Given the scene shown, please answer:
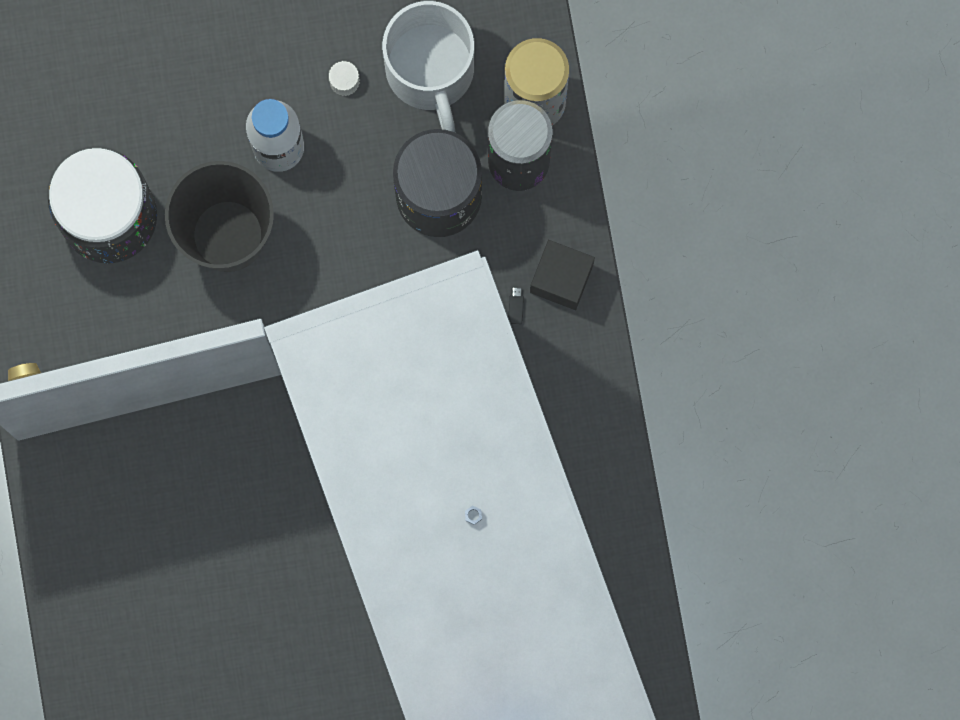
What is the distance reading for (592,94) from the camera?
4.025 m

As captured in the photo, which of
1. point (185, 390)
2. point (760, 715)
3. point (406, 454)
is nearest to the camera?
point (406, 454)

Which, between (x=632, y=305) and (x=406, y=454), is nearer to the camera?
(x=406, y=454)

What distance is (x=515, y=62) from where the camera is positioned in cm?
296.8

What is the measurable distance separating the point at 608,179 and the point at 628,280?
116 mm

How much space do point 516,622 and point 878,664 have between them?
3.988 feet

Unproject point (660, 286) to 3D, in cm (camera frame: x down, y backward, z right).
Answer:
(-8.2, -399.5, 20.1)

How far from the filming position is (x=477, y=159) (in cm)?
298.4

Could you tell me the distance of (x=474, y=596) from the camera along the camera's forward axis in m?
2.804

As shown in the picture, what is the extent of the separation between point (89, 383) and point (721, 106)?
4.413 ft

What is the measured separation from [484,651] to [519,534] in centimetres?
9.5

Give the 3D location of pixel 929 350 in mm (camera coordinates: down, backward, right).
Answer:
(-11, -3985, 499)

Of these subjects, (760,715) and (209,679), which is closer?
(209,679)

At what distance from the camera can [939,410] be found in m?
3.976

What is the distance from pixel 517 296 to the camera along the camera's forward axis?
3072 millimetres

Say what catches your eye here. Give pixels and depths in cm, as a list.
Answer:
- cap [344,78]: 308.0 cm

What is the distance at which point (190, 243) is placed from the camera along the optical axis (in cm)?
305.4

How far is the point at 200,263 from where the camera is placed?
2976 millimetres
